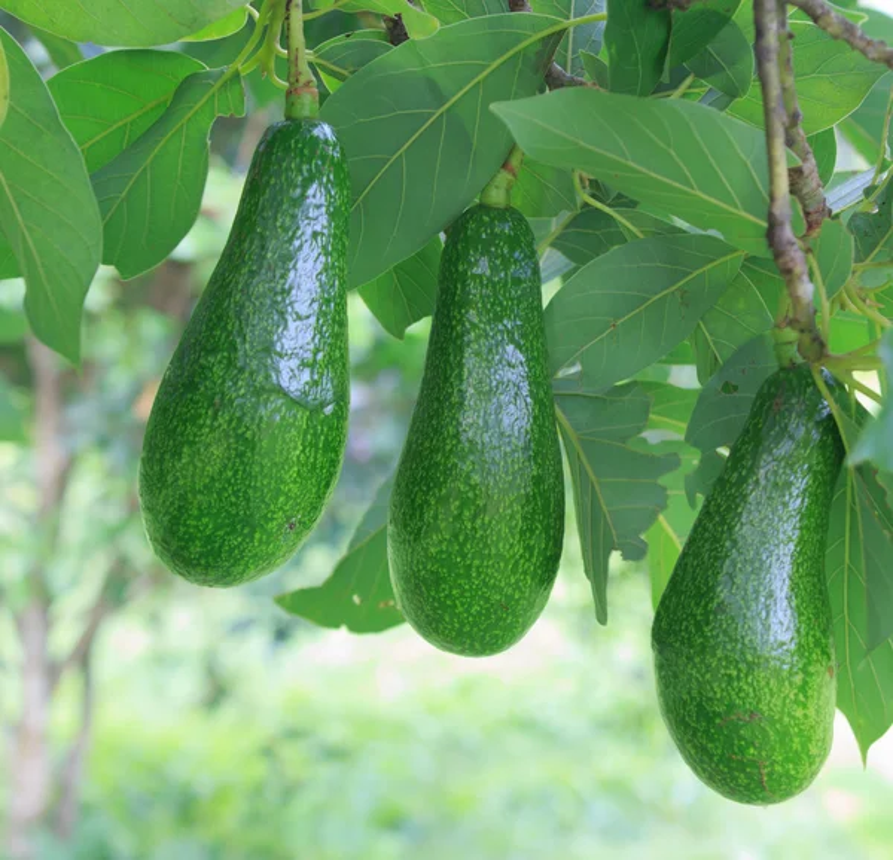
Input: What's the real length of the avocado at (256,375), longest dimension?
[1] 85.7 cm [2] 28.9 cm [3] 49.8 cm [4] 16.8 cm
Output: 4
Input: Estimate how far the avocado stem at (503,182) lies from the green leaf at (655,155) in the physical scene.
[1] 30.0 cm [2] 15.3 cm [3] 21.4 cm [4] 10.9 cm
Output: 4
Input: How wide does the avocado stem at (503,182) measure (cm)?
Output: 0.9 cm
